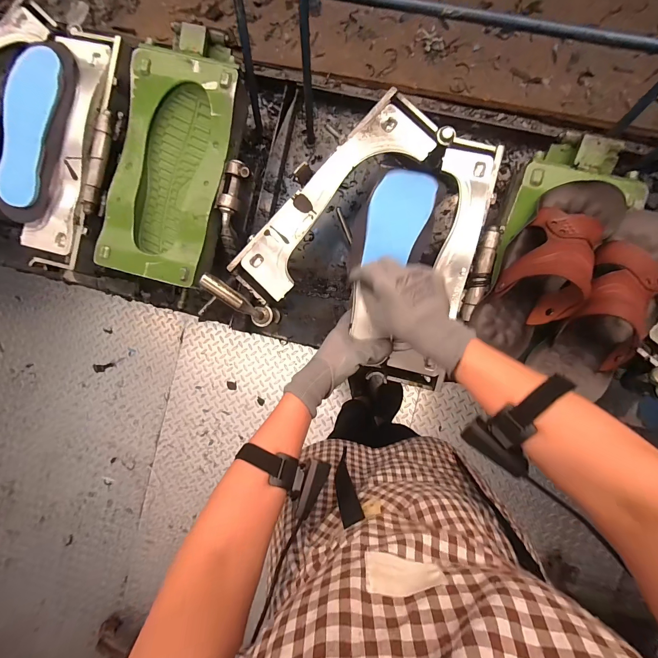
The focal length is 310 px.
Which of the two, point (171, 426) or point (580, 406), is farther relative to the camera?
point (171, 426)

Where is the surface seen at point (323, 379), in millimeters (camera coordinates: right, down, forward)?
(-7, 68, 422)

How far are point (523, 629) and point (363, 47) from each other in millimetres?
872

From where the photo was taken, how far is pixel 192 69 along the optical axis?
1.555 feet

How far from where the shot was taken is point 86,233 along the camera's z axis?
0.52 meters

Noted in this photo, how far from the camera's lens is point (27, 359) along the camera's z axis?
4.623 feet

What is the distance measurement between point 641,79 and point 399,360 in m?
0.69

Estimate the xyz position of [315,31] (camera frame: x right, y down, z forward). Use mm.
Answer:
(-28, -608, 642)

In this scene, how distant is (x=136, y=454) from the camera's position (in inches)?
54.49

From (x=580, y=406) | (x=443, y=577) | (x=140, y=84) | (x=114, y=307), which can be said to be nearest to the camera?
(x=443, y=577)

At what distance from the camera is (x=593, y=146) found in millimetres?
448

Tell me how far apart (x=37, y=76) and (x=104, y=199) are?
203 mm

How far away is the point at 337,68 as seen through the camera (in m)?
0.64

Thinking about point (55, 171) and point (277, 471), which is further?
point (55, 171)

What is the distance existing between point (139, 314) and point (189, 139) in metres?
1.03

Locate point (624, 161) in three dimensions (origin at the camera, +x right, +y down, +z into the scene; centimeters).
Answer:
(53.4, -30.2, 56.8)

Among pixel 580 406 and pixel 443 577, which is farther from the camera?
pixel 580 406

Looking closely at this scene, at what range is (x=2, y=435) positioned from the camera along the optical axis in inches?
55.80

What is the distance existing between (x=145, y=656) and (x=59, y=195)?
1.957 feet

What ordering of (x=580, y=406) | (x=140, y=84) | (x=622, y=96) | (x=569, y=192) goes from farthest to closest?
(x=622, y=96)
(x=140, y=84)
(x=569, y=192)
(x=580, y=406)

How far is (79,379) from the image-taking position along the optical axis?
1.38m

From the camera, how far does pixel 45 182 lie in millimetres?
486

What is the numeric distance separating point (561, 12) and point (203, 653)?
1079mm
